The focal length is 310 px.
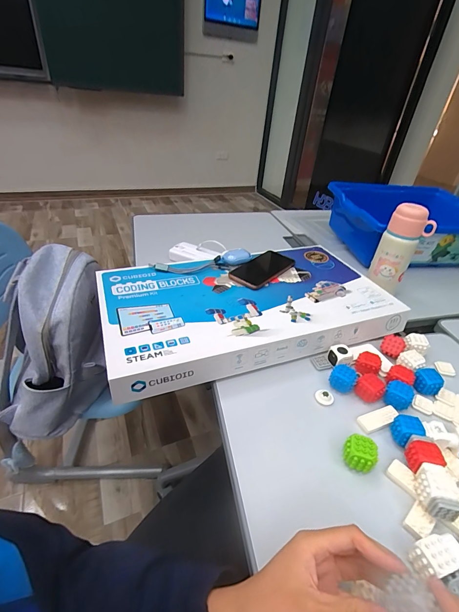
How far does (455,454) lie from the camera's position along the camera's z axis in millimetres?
412

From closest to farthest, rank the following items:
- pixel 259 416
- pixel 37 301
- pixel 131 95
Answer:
pixel 259 416
pixel 37 301
pixel 131 95

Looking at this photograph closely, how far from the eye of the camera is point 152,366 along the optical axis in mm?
433

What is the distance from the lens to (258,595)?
253 mm

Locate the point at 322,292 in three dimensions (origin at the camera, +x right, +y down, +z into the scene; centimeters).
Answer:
(19.0, -2.9, 63.7)

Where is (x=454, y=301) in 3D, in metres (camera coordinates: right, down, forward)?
(0.567, -0.012, 0.783)

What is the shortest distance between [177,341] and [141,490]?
70.4cm

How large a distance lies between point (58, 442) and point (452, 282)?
1.285 m

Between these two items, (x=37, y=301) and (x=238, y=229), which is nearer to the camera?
(x=37, y=301)

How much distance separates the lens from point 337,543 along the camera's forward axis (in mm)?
265

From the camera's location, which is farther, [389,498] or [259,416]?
[259,416]

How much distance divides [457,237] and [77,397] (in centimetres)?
103.9

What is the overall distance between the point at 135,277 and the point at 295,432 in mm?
406

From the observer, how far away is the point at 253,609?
247 millimetres

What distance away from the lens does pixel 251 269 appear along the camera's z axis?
2.258 ft

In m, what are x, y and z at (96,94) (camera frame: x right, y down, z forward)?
(-0.869, -1.388, 2.040)

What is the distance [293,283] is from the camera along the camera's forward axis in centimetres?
65.8

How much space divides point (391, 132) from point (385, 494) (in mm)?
2001

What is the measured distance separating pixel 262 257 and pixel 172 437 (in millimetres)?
891

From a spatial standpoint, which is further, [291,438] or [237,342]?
[237,342]

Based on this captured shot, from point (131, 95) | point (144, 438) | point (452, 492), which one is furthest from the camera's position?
point (131, 95)

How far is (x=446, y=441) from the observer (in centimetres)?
40.5

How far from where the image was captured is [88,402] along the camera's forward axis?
73.2cm
